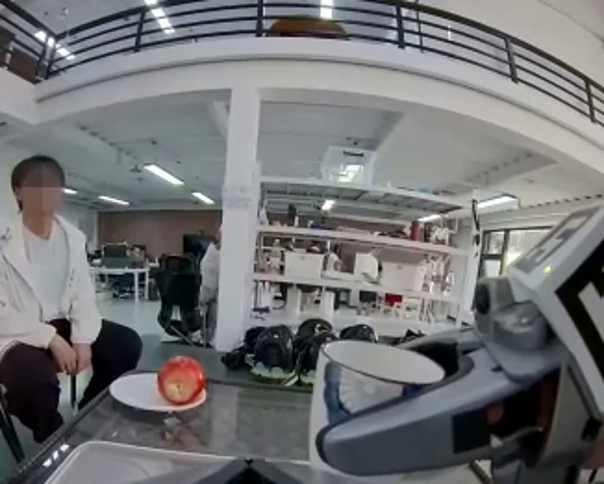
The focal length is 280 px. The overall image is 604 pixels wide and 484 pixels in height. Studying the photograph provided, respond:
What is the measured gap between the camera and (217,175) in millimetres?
5233

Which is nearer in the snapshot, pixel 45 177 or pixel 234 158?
pixel 45 177

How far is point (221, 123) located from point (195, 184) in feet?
8.397

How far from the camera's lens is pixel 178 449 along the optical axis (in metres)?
0.277

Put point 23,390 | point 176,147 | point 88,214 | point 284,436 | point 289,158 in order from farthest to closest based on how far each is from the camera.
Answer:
point 88,214 → point 289,158 → point 176,147 → point 23,390 → point 284,436

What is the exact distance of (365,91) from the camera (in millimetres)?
2421

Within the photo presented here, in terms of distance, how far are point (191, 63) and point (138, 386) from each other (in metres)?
2.844

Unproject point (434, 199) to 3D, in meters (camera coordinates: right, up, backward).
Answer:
(1.158, 0.403, -2.492)

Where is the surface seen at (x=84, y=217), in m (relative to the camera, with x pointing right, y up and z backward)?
(-4.747, 0.811, -5.184)

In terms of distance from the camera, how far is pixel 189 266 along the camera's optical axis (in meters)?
2.685

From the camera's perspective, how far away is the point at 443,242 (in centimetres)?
269.4

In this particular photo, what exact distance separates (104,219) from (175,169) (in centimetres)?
237.7

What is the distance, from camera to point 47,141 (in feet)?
10.679

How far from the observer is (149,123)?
3.355 metres

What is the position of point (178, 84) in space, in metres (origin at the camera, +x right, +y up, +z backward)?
(-1.045, 1.511, -2.377)

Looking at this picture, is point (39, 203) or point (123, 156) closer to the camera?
point (39, 203)

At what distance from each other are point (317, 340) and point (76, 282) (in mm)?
1512

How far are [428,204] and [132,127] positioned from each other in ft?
12.172

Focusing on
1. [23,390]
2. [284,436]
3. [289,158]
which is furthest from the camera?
[289,158]

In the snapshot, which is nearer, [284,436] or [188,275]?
[284,436]

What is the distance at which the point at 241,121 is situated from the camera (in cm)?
237.2

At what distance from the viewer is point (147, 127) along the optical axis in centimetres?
345.8

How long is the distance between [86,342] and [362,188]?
7.525ft
